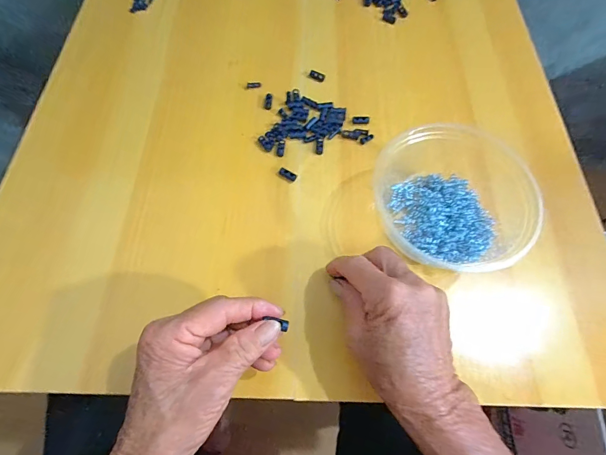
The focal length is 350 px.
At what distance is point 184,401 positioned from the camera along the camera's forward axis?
19.9 cm

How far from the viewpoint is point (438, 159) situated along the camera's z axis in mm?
371

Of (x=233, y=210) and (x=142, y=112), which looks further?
(x=142, y=112)

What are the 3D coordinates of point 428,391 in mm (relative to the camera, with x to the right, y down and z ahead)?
(80, 104, 221)

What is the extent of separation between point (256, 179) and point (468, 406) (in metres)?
0.261

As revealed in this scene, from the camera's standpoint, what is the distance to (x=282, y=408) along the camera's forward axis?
716 millimetres

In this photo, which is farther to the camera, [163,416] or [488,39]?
[488,39]

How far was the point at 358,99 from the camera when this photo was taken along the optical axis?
40.2 cm

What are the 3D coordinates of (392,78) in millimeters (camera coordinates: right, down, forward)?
(109, -183, 426)

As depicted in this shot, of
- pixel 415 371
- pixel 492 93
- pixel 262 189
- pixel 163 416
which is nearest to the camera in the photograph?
pixel 163 416

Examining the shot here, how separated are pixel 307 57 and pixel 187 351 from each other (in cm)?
36.6

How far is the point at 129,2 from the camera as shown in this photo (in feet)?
1.491

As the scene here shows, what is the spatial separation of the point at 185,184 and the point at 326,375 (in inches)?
8.91

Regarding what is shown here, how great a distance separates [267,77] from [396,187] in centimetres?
20.7

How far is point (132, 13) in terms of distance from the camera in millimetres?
448

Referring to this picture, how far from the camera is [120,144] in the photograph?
14.31 inches

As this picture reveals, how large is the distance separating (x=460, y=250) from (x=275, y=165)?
196mm

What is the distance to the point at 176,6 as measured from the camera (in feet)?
1.522

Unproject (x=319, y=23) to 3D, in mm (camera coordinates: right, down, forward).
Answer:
(22, -269, 456)

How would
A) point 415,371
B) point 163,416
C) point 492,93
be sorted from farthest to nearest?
point 492,93
point 415,371
point 163,416

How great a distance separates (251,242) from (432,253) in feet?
0.546

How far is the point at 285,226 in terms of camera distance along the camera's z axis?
13.07 inches

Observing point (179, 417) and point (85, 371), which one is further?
point (85, 371)
